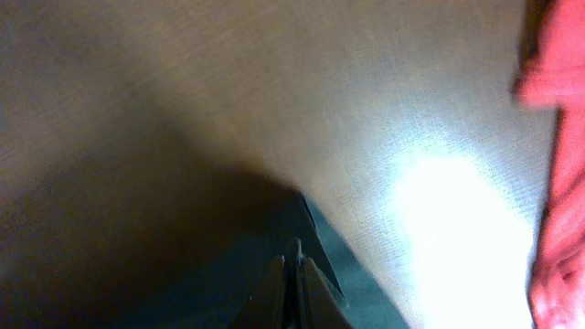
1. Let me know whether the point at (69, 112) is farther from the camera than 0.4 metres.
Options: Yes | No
No
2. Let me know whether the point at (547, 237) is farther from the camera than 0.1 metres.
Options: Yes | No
Yes
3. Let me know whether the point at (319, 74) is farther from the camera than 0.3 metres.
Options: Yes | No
No
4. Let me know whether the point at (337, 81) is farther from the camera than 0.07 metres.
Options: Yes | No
Yes
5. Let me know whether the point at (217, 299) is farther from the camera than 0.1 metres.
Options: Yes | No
Yes
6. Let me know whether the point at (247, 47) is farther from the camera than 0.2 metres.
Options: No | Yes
No
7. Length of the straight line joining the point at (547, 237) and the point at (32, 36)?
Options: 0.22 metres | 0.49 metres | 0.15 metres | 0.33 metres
0.33 metres
